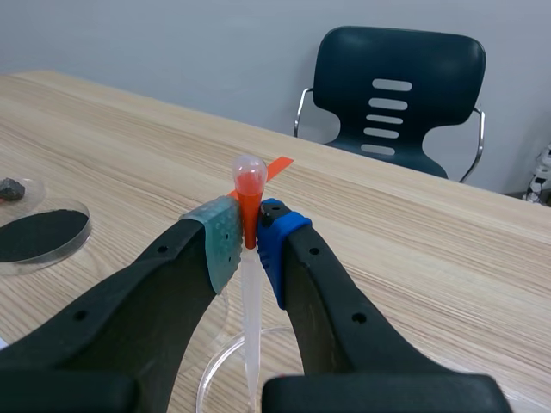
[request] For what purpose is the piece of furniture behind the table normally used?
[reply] It is normally used for sitting.
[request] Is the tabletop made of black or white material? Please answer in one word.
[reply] Neither.
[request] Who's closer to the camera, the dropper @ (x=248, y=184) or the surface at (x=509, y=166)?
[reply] dropper @ (x=248, y=184)
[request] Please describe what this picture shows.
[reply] A black two-fingered gripper holds a translucent dropper with some orange-red colouring above a light wood-grained table, with round clear dishes on the table and a dark chair behind it.
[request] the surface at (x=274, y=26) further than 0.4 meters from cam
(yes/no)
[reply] yes
